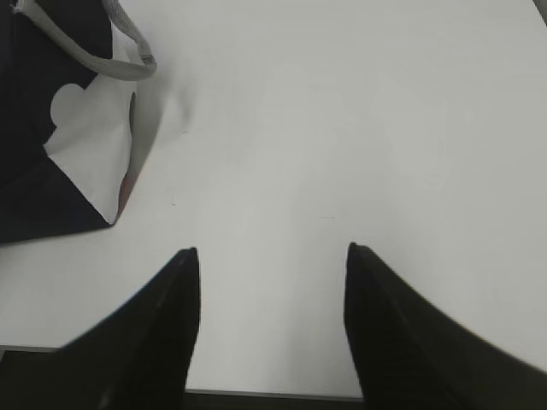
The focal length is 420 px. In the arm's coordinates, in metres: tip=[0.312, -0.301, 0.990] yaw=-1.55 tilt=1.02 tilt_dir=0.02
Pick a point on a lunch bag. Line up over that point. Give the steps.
Lunch bag: at (51, 128)
Spot straight below the gripper: (265, 397)
Error right in the image: about -0.174 m
Error up in the image: about 0.190 m
Image right, in the arm's axes = (cos(yaw), sin(yaw)) = (cos(-1.55), sin(-1.55)) = (0.021, -1.000)
Image up, in the arm's axes = (-sin(yaw), cos(yaw)) = (1.000, 0.021)
Move = error right * image right + error up * image up = -0.174 * (0.021, -1.000) + 0.190 * (1.000, 0.021) = (0.186, 0.178) m
Target = tip + move = (0.312, -0.301) + (0.186, 0.178) = (0.498, -0.123) m
Length of the move = sqrt(0.186^2 + 0.178^2) = 0.257 m
Lined up already (within 0.02 m)? 0.257 >= 0.02, so no
